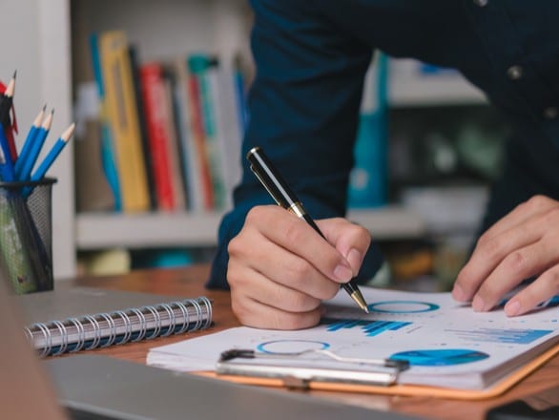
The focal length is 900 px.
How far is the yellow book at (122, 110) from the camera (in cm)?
182.5
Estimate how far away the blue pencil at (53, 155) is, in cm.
91.9
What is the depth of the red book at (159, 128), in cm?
185.3
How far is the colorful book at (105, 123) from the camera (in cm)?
184.8
